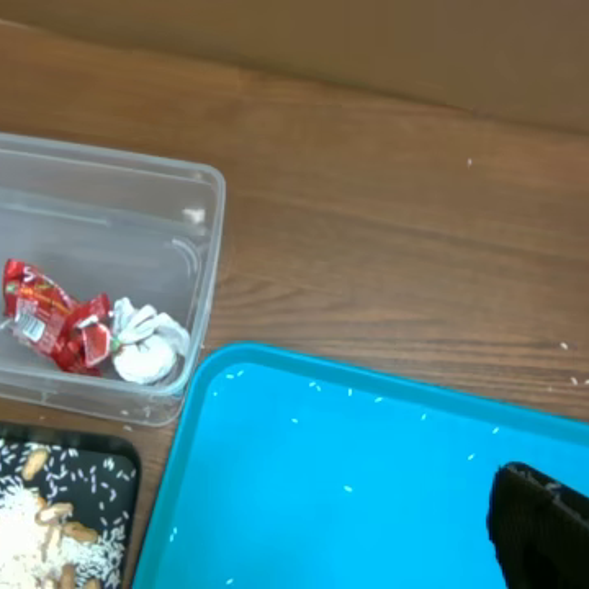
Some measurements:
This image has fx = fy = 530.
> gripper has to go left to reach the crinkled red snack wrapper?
Yes
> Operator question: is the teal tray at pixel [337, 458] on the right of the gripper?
Yes
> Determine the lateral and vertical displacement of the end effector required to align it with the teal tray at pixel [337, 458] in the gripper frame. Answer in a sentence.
Go 8.1 centimetres right and 23.8 centimetres down.
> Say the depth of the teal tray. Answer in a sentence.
The teal tray sits 43.4 centimetres from the camera.
